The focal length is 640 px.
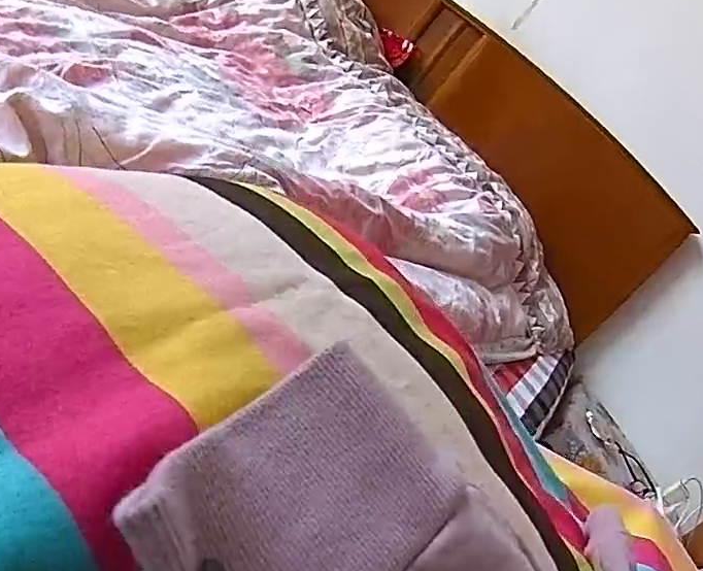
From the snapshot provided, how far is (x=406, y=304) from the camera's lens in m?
0.336

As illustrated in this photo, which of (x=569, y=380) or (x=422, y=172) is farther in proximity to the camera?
(x=569, y=380)

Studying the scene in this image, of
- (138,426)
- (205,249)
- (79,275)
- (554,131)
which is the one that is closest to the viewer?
(138,426)

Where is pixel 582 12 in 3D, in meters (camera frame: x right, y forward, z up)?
(0.630, 1.467, 0.717)

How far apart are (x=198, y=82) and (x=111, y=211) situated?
0.848 meters

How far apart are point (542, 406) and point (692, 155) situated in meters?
0.826

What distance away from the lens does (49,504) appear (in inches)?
4.46

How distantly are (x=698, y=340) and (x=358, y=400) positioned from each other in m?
1.591

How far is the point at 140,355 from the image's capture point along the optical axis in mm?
164

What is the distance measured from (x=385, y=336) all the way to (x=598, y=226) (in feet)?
4.530

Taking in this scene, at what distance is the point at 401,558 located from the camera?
14.8cm

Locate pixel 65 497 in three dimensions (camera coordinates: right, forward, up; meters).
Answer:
(-0.059, 0.117, -0.043)

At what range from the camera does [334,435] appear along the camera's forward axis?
15.8cm

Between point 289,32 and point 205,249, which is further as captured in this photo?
point 289,32

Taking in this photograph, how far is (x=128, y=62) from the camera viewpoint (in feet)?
2.769

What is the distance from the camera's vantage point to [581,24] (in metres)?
1.475

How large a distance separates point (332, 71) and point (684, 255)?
952 millimetres

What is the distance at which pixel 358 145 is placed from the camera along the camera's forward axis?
1229 mm

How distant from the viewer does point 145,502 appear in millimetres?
114

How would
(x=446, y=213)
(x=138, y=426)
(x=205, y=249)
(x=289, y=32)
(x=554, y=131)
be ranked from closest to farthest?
(x=138, y=426), (x=205, y=249), (x=446, y=213), (x=289, y=32), (x=554, y=131)

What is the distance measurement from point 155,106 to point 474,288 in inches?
23.56

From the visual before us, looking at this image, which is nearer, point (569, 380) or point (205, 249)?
point (205, 249)

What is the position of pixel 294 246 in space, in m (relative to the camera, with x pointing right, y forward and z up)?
(-0.026, 0.295, 0.018)
